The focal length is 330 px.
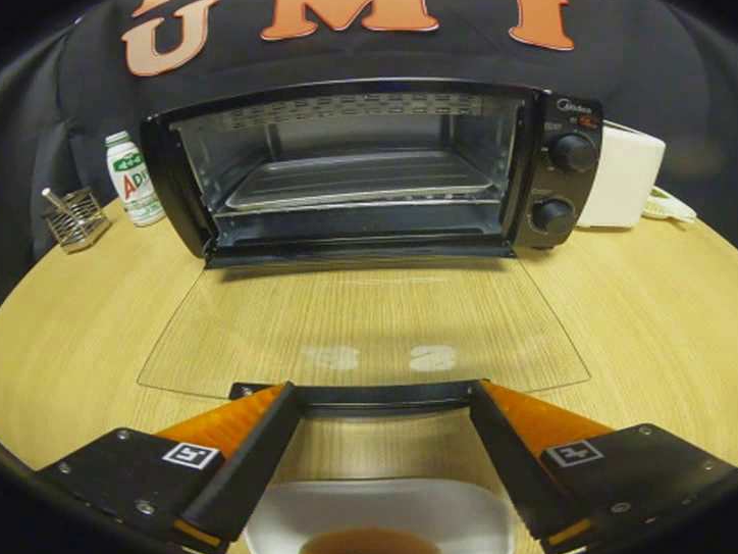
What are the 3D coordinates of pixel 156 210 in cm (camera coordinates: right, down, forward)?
(-34.4, -12.1, 44.7)

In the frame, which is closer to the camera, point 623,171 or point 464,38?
point 623,171

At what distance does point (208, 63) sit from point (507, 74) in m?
0.675

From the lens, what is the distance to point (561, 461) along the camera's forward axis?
2.70 inches

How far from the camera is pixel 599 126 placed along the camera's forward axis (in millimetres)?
185

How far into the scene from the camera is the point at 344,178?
325 mm

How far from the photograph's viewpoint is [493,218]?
284 mm

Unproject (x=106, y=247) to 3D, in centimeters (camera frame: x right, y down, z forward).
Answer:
(-43.2, -5.5, 41.7)

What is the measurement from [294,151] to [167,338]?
28.9cm

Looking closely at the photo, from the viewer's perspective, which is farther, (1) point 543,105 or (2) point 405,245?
(2) point 405,245

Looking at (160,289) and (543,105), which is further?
(160,289)

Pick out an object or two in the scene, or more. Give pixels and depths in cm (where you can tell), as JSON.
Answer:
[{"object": "toaster oven", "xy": [378, 171], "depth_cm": 33.7}, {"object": "small white bottle", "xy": [132, 180], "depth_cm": 38.8}, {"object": "white box", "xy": [623, 177], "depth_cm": 28.4}, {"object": "wire holder", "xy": [74, 217]}, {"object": "light wooden table", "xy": [664, 324], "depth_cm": 20.9}, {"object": "white plate", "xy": [475, 523]}]

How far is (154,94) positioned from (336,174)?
710mm

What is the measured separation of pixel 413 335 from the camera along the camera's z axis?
239 millimetres

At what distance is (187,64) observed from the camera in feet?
1.756

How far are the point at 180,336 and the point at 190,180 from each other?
156 millimetres

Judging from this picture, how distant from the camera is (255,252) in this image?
299mm

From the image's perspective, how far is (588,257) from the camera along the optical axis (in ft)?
0.978
